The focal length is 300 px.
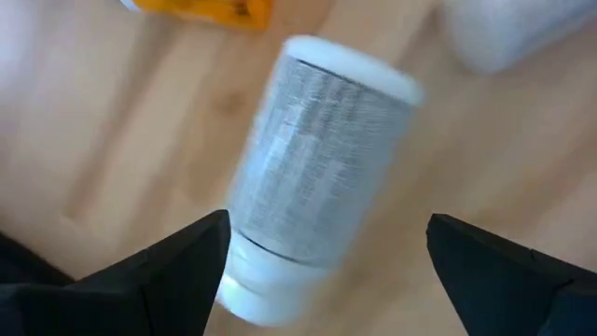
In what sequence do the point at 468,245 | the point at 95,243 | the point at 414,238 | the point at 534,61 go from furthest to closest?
1. the point at 95,243
2. the point at 414,238
3. the point at 534,61
4. the point at 468,245

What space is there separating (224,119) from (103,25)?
3.57 inches

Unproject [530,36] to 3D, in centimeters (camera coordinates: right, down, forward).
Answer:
(11.6, -6.8, 15.1)

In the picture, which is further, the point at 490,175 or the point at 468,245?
the point at 490,175

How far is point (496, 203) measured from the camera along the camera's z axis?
6.89 inches

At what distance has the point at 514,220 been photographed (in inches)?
6.93

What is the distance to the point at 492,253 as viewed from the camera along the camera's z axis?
7.4cm

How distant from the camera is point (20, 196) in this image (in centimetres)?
21.8

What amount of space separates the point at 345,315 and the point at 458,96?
0.157 meters

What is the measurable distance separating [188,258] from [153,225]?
0.508ft

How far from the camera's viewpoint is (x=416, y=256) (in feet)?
0.623

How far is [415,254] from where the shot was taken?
19.0 cm

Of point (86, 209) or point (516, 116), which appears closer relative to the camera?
point (516, 116)

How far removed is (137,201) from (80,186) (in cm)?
4.3

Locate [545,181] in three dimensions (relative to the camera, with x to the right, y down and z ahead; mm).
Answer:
(137, 6, 168)

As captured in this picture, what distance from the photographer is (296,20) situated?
0.163 metres

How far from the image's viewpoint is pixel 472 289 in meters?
0.082
